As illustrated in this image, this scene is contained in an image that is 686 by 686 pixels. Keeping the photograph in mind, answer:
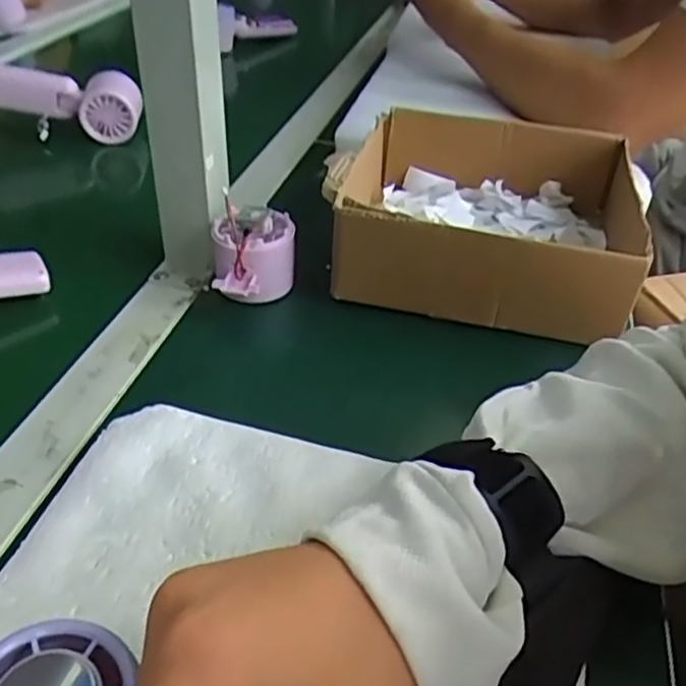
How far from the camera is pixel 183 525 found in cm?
33.6

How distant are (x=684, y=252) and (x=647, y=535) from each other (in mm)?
693

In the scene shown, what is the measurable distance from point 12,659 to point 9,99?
0.584 m

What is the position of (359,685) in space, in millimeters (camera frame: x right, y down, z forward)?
(5, 99, 205)

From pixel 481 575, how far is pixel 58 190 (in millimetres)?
627

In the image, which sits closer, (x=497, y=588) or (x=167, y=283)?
(x=497, y=588)

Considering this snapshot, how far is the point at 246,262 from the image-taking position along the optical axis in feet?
1.543

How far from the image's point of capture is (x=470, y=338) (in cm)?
48.2

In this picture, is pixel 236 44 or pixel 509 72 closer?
pixel 509 72

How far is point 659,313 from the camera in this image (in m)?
0.517

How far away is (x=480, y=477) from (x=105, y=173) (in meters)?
0.577

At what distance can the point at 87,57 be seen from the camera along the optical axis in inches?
44.71

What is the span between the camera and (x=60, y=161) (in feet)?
2.295

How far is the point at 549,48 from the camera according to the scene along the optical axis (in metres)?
0.650

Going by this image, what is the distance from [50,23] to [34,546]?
2.613 ft

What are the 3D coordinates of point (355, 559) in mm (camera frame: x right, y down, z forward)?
(4, 69, 228)

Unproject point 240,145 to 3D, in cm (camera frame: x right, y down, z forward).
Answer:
(-15.6, -30.2, 108.5)

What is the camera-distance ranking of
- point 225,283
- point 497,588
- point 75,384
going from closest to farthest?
point 497,588, point 75,384, point 225,283

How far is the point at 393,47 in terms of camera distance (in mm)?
929

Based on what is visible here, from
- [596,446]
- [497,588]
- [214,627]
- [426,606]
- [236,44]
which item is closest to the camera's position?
[214,627]

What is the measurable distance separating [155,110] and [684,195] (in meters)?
0.686

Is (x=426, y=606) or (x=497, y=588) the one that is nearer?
(x=426, y=606)

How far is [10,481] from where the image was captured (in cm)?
36.0
